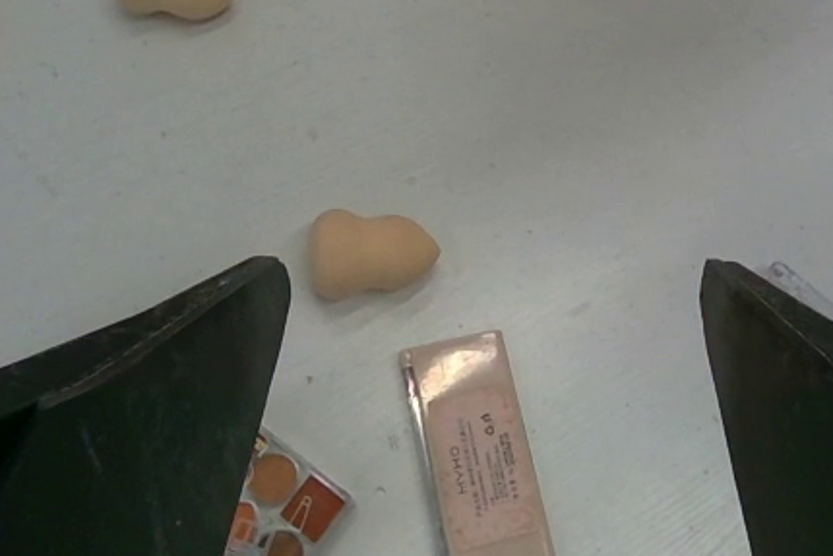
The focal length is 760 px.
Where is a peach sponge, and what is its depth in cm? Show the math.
Position in the image: (372, 254)
Edges: (308, 255), (438, 255)
Span in pixels = 438 - 308 = 130 px
Actual span ≈ 5.6 cm
Depth = focal length * actual span / span in pixels = 760 * 5.6 / 130 = 32.7 cm
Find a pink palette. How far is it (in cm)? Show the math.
Position in the image: (477, 467)
Edges: (430, 480), (532, 458)
Span in pixels = sqrt((532 - 430)^2 + (480 - 458)^2) = 104 px
Actual span ≈ 4.3 cm
Depth = focal length * actual span / span in pixels = 760 * 4.3 / 104 = 31.4 cm
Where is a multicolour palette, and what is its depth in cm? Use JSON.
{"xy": [272, 533], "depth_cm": 29.7}
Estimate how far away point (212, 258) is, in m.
0.341
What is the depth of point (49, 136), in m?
0.353
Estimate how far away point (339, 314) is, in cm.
34.0
